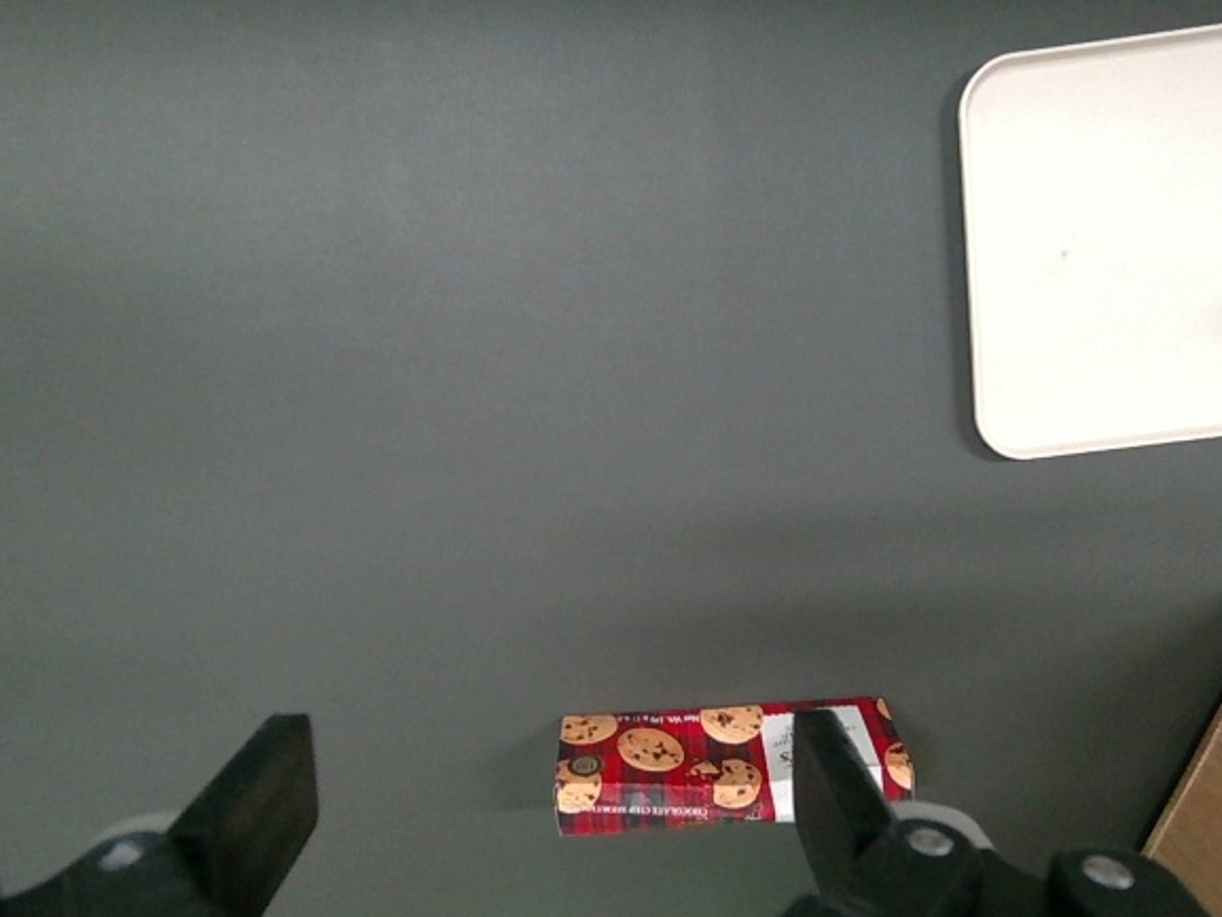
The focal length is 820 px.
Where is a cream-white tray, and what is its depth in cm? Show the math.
Position in the image: (1129, 248)
Edges: (1115, 39), (1138, 445)
Size in pixels = sqrt((1138 - 1115)^2 + (445 - 39)^2) = 407 px
True size: about 26.7 cm
Depth = focal length * true size / size in pixels = 820 * 26.7 / 407 = 53.8 cm
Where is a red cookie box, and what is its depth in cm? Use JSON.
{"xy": [716, 765], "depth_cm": 56.3}
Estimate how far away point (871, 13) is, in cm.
52.3
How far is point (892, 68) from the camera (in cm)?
52.9
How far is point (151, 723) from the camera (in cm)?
62.8
